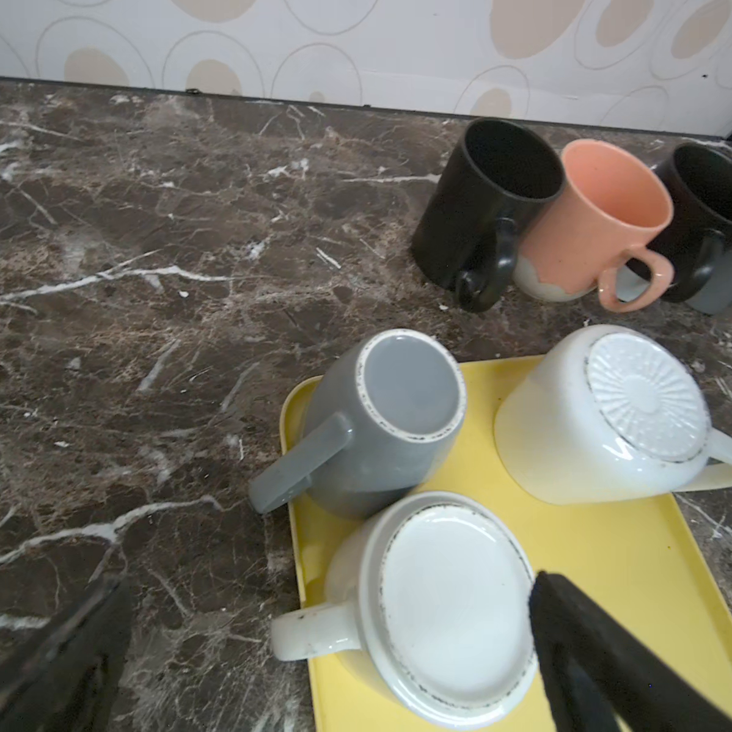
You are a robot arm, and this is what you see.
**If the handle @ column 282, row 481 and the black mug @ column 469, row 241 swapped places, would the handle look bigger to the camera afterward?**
no

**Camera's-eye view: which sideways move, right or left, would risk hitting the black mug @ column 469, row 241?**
right

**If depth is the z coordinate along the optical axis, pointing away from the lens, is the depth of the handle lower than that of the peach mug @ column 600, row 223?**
yes

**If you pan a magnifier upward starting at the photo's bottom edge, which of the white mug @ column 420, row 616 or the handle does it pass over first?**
the white mug

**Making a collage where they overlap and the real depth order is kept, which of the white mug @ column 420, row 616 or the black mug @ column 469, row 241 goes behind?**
the black mug

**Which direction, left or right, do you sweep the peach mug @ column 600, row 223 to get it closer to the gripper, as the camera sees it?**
left

